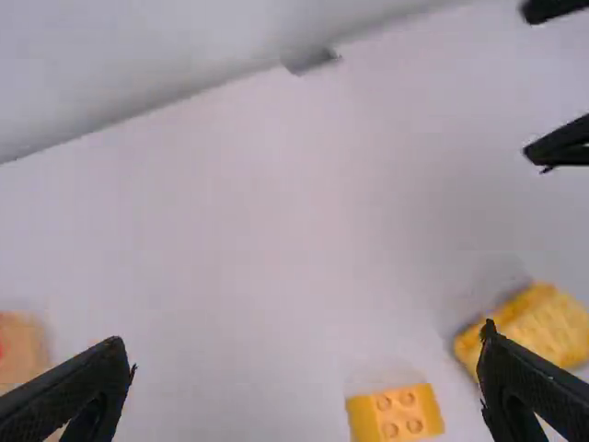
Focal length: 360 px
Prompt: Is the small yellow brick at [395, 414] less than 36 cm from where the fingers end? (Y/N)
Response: Y

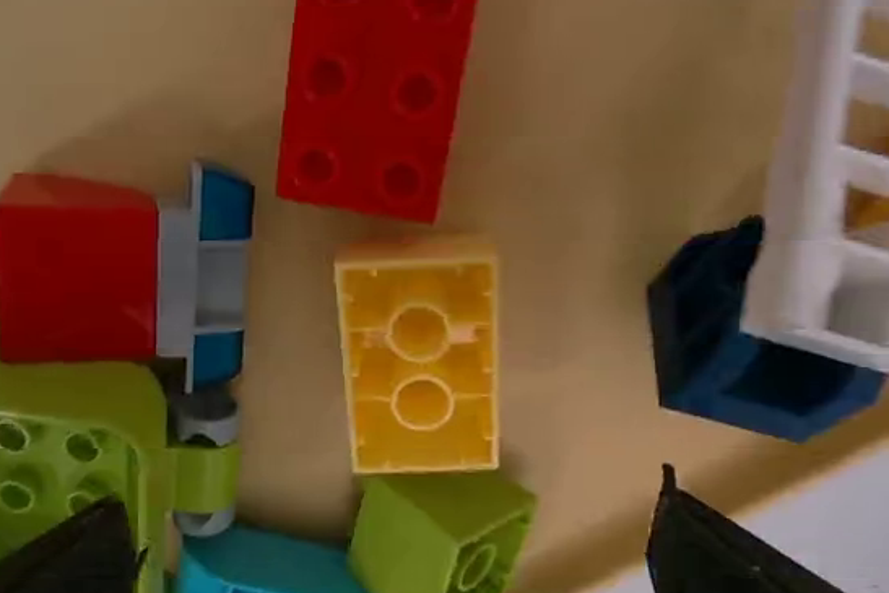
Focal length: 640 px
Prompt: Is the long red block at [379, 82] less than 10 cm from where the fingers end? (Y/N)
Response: Y

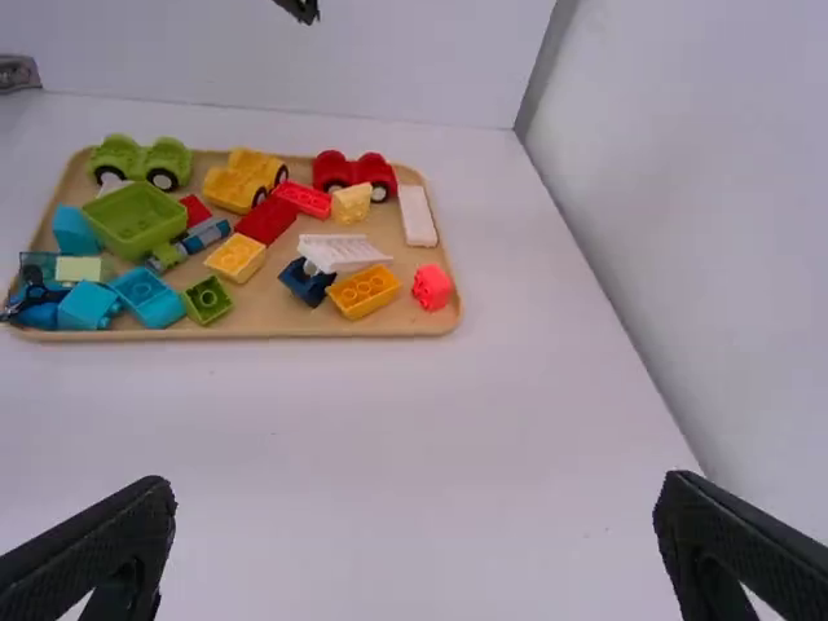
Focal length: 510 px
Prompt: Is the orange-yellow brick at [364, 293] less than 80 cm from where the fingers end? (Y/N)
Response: Y

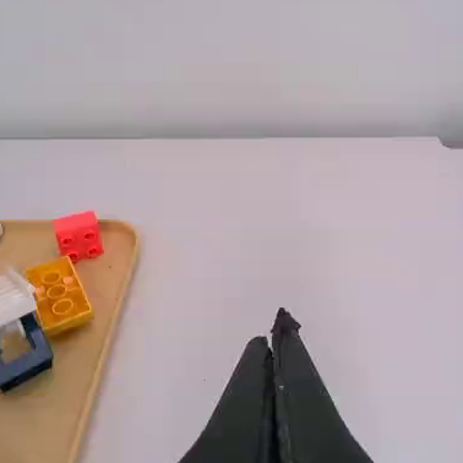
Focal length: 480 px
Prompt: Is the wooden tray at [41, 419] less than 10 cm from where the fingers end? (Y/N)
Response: N

